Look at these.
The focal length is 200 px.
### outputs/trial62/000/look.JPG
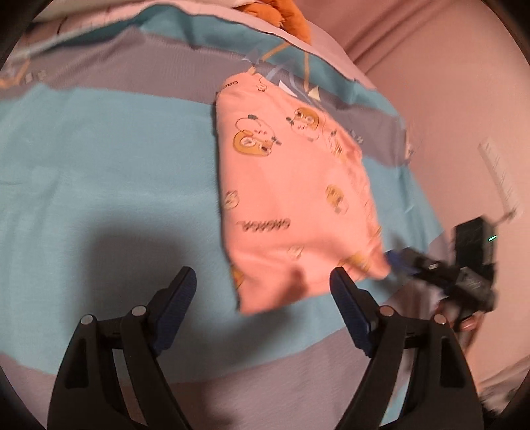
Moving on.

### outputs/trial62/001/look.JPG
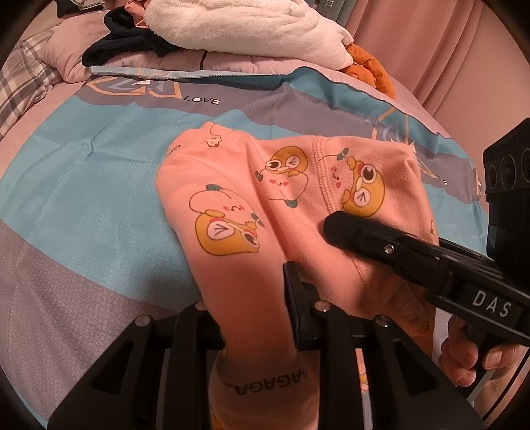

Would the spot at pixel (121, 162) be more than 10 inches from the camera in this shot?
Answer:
No.
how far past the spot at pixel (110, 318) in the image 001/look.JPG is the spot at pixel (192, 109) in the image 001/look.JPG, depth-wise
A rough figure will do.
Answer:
Approx. 6 inches.
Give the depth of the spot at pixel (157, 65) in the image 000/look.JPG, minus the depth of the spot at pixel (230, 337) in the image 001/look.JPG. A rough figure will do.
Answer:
4 inches.
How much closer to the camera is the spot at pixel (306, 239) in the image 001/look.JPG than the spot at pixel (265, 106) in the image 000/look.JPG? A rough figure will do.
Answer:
3 inches.
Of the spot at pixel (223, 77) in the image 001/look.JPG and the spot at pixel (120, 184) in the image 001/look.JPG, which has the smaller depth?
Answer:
The spot at pixel (120, 184) in the image 001/look.JPG.
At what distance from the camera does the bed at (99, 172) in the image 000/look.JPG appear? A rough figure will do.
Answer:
Approx. 4 inches.
